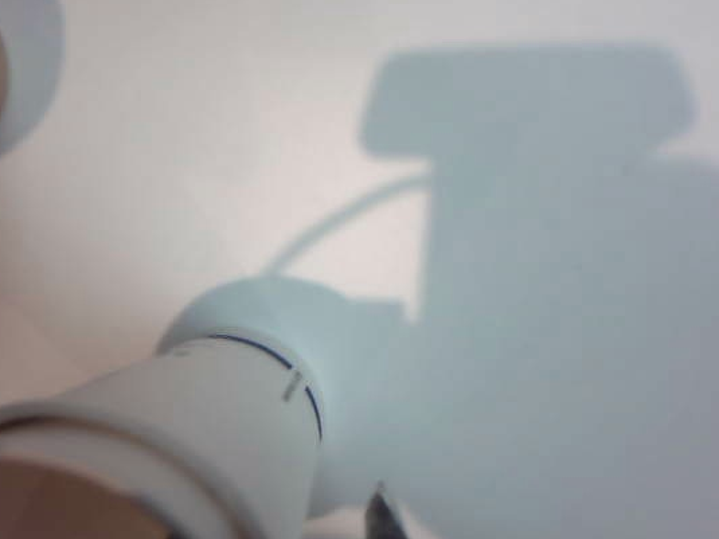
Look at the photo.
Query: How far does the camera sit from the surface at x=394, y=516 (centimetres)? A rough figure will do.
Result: 19 cm
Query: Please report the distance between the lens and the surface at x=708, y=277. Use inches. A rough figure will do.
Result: 7 in
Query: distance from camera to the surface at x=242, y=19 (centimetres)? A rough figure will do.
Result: 17 cm
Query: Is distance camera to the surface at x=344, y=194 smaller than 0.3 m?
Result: Yes
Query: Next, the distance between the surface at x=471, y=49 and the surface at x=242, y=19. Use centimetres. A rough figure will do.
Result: 6 cm
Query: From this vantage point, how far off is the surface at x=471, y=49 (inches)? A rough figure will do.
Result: 6 in
